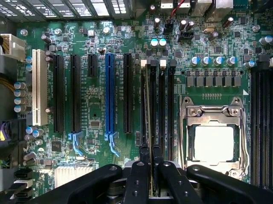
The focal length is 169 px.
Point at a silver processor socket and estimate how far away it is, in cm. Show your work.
Location: (213, 142)
Edges: (179, 138), (245, 138)
Apparent span = 245 - 179 = 66 px
True span ~ 7.4 cm
Depth = focal length * true span / apparent span = 169 * 7.4 / 66 = 18.9 cm
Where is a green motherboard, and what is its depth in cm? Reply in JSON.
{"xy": [96, 106], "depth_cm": 19.9}
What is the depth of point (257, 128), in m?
0.19
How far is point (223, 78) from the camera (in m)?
0.19
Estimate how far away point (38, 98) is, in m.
0.19
